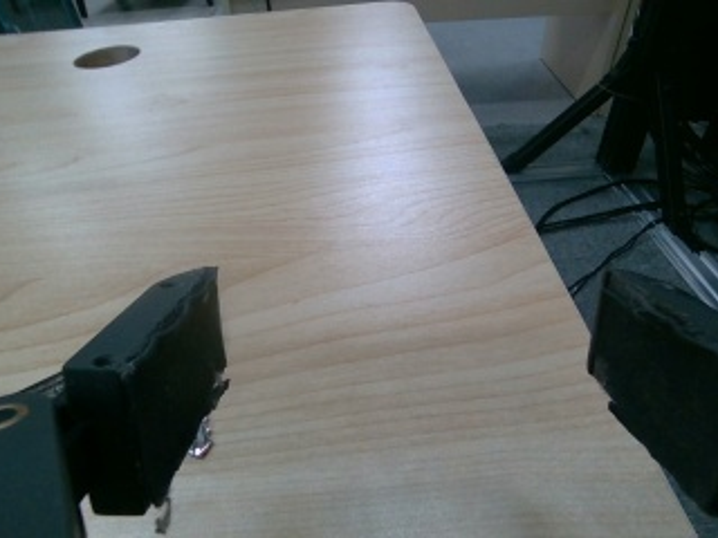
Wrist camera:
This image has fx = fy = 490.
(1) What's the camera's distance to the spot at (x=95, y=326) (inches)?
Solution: 6.7 inches
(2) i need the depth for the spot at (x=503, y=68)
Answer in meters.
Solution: 1.843 meters
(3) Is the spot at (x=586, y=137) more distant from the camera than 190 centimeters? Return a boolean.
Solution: false
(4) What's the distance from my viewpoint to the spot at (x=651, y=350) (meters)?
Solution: 0.077 meters
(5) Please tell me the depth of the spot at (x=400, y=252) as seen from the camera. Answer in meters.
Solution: 0.186 meters
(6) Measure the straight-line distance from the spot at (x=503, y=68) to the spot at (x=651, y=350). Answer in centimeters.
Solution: 199.5 centimeters
